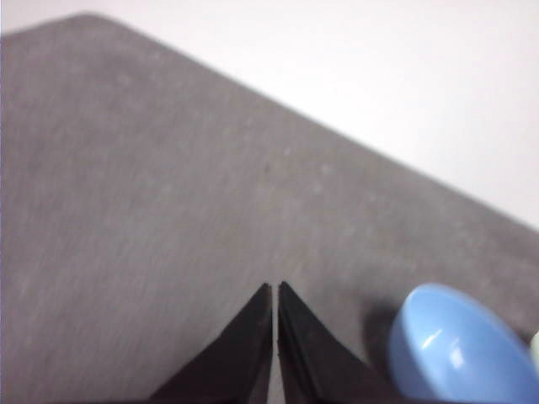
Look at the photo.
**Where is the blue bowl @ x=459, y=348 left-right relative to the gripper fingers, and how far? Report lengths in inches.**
It's 6 in to the right.

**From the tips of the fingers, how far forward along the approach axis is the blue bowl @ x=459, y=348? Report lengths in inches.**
Approx. 7 in.

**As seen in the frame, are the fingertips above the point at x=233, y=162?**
No.

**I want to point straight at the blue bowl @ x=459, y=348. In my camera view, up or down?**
Go down.

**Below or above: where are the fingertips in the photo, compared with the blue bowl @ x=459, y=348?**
In the photo, the fingertips are above the blue bowl @ x=459, y=348.

